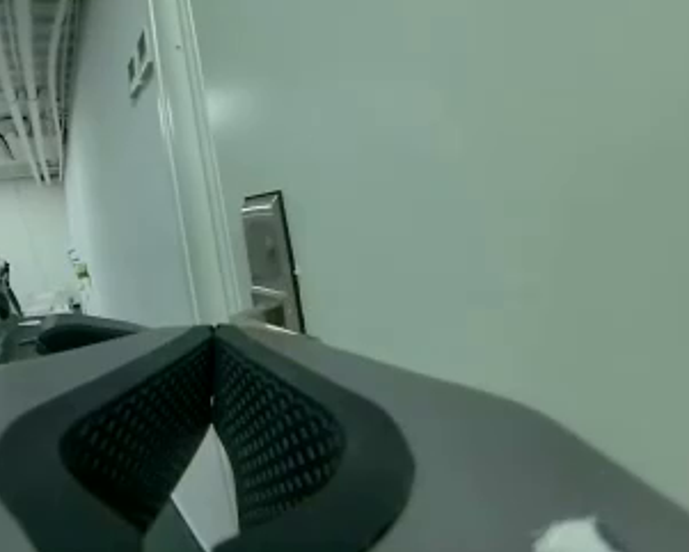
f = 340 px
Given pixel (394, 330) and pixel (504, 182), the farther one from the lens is pixel (394, 330).
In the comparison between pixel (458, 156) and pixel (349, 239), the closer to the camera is pixel (458, 156).
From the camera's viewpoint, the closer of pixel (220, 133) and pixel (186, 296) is pixel (220, 133).
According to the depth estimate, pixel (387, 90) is 22 cm from the camera.
